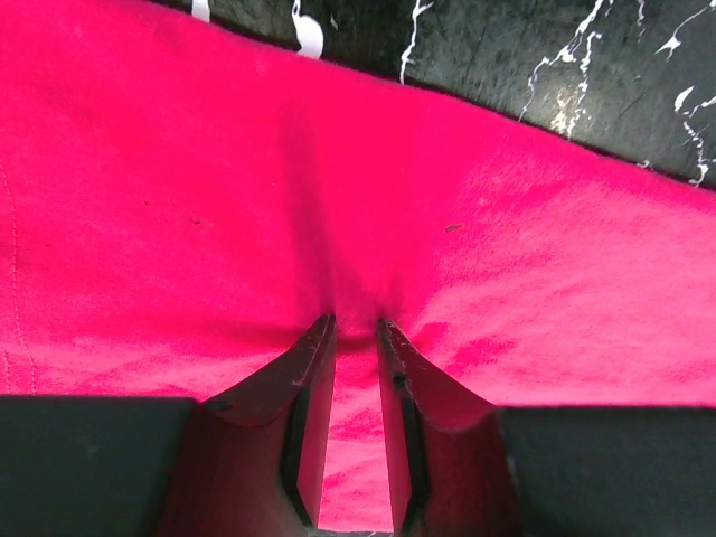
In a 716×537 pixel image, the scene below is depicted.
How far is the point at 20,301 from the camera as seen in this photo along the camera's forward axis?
0.441 ft

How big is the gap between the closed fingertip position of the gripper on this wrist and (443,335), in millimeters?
33

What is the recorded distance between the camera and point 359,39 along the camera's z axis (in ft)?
0.346

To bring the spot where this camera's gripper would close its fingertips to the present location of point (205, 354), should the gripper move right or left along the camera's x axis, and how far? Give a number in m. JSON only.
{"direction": "left", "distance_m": 0.052}

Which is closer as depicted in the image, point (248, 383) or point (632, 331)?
point (248, 383)

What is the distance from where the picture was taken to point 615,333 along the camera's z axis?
162mm

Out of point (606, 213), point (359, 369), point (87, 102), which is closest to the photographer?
point (87, 102)

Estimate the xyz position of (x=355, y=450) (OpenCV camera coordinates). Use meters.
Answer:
(-0.002, 0.077, 0.187)

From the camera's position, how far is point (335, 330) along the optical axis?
0.142 m

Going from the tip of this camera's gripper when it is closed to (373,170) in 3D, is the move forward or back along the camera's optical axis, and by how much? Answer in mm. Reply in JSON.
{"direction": "back", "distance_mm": 29}

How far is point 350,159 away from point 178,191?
0.158 feet

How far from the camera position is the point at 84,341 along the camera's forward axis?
5.68 inches

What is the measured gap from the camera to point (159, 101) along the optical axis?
0.351 feet

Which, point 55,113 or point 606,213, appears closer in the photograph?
point 55,113

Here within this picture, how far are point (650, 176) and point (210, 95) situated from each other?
12.7cm

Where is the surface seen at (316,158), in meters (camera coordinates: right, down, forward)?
(-0.012, -0.031, 0.117)

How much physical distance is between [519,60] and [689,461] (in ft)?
0.350

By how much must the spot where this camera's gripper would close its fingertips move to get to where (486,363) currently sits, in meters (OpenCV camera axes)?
(0.050, 0.015, 0.017)

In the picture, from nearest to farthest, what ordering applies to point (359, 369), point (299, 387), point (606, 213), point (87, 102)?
point (299, 387), point (87, 102), point (606, 213), point (359, 369)

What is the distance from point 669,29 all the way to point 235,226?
12.6 cm

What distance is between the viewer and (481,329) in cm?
15.6

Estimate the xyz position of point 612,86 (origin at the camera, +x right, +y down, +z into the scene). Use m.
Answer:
(0.068, -0.050, 0.116)

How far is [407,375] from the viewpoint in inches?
3.66

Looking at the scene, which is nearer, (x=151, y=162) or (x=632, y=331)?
(x=151, y=162)

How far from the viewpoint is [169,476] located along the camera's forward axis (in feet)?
0.113

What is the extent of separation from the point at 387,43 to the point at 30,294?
12.8cm

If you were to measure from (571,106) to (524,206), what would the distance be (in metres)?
0.029
